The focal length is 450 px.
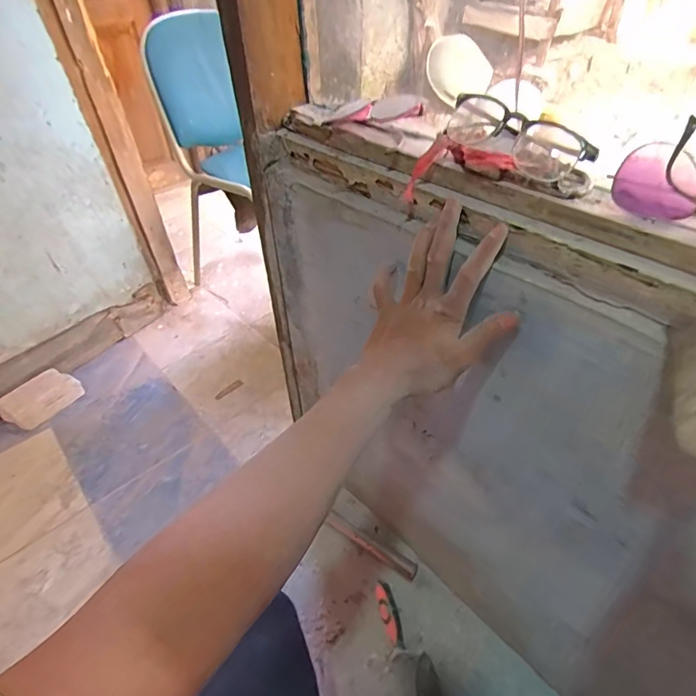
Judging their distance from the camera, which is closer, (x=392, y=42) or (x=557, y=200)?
(x=557, y=200)

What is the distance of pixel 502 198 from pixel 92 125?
108.5 centimetres

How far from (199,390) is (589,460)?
1040mm

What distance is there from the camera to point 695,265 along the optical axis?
30.5 cm

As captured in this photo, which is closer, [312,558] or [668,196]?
[668,196]

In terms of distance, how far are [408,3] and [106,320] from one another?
2.228m

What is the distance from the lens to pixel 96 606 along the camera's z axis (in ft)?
0.833

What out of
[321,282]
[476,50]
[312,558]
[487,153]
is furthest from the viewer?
[476,50]

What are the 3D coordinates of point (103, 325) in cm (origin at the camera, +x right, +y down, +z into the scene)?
(-73.0, -6.7, 133.4)

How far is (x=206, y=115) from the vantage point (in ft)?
4.189

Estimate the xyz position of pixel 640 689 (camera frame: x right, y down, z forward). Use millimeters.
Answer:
(349, 407, 531)

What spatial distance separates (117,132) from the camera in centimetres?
114.1

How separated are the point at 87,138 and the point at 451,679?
140.1 centimetres

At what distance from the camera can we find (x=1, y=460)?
3.637 feet

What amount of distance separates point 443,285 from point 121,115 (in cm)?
108.9

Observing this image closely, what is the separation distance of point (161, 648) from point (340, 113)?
51.6 cm

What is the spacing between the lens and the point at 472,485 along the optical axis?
60.9 centimetres

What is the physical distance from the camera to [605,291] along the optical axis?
1.122 ft

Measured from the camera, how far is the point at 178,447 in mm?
1138

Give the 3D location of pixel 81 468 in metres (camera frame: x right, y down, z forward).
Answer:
(-0.635, 0.287, 1.064)

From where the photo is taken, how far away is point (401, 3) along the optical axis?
2294 millimetres

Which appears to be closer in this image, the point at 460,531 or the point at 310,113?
the point at 310,113

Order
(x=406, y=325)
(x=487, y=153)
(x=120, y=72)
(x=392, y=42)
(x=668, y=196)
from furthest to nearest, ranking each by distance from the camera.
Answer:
(x=392, y=42), (x=120, y=72), (x=406, y=325), (x=487, y=153), (x=668, y=196)
